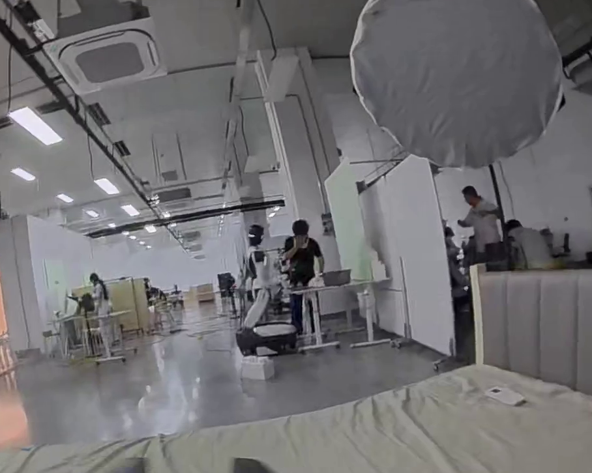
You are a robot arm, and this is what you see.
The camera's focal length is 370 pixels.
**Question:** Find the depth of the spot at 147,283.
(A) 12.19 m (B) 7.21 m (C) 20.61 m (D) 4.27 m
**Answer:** B

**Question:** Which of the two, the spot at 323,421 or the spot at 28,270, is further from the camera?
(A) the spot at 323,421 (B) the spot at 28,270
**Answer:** B

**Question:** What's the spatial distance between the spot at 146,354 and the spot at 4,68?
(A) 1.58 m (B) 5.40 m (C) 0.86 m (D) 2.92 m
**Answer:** B

